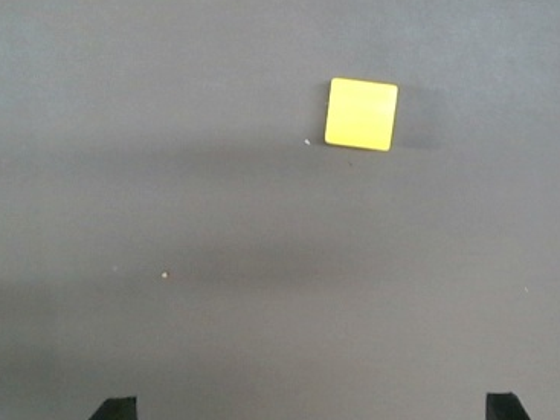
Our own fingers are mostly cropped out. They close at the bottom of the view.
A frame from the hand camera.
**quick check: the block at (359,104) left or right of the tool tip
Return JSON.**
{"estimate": "right"}

